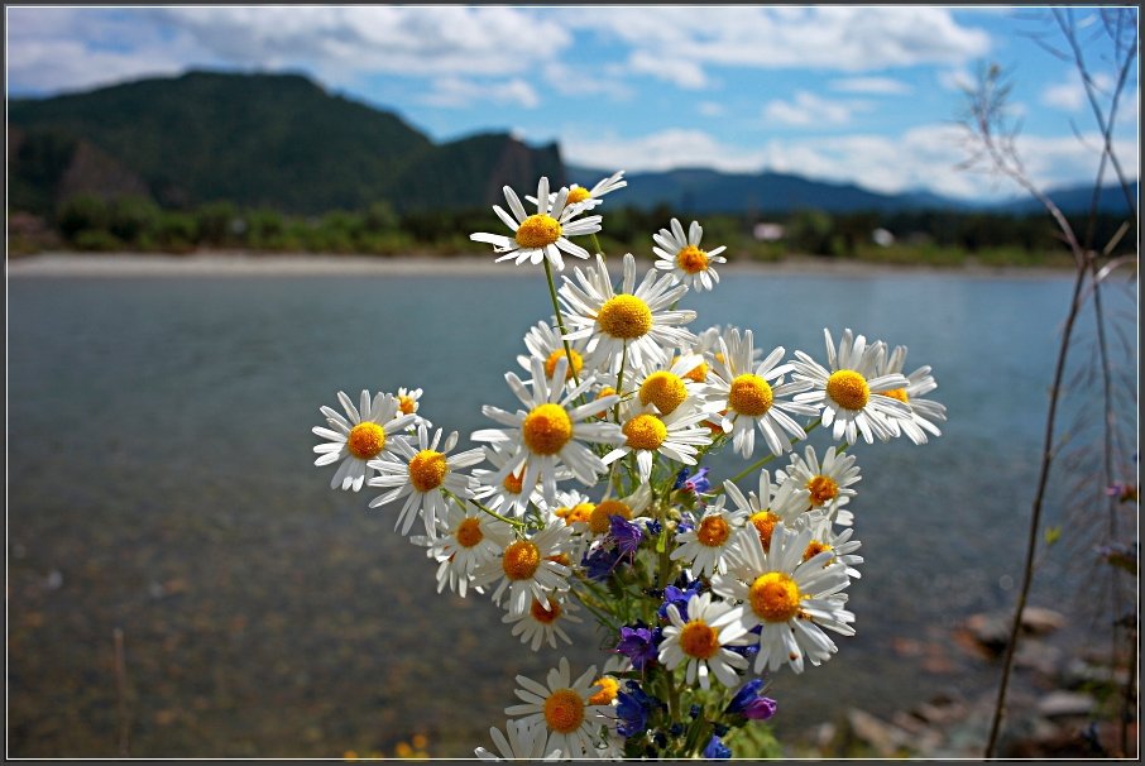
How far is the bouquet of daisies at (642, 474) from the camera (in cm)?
27.3
